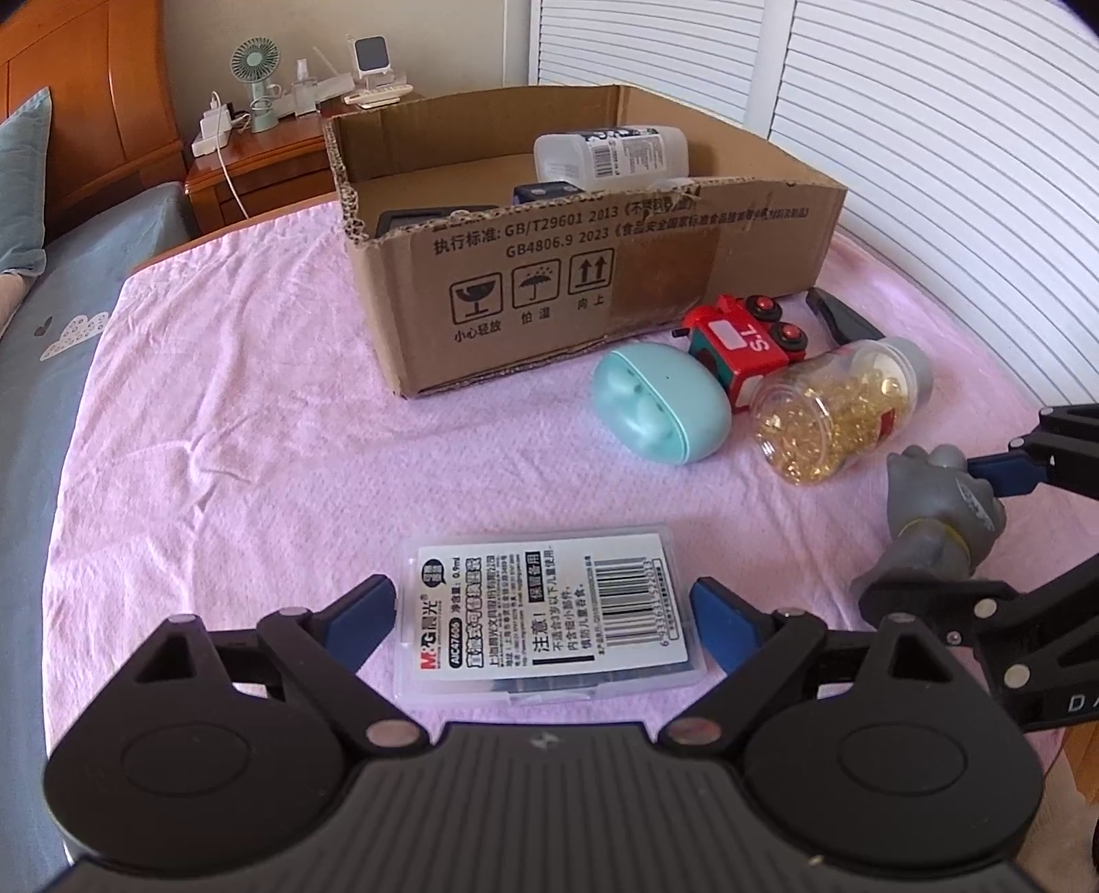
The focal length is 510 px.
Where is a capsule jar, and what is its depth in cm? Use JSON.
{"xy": [837, 411], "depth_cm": 16.2}
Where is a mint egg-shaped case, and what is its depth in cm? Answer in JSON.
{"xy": [659, 402], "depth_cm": 18.3}
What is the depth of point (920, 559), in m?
0.124
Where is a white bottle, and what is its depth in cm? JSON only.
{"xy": [610, 159], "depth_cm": 26.3}
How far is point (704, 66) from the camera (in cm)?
59.4
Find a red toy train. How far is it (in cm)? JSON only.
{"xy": [748, 343], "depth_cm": 19.7}
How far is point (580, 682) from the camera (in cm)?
12.4
